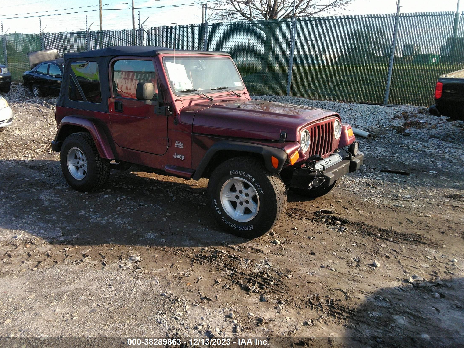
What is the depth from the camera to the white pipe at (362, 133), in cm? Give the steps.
Opposite edges: (352, 130), (372, 136)
Actual size across the view ≈ 34.4 cm
Size in pixels = √((372 − 352)² + (136 − 130)²) = 21 px
Focal length ≈ 380 px
Distance from the camera = focal length × actual size / size in pixels = 380 × 34.4 / 21 = 622.5 cm
